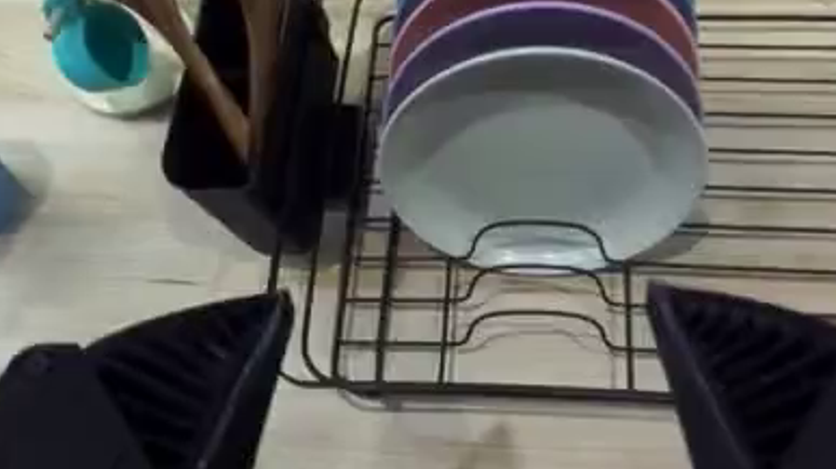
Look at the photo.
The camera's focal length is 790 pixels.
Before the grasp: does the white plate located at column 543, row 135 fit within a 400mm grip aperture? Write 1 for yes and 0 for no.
1

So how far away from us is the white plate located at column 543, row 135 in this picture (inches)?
Its depth is about 16.7in.

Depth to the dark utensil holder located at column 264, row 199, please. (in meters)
About 0.410m.

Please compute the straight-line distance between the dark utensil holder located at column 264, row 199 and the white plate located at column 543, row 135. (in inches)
About 5.9in, straight-line.

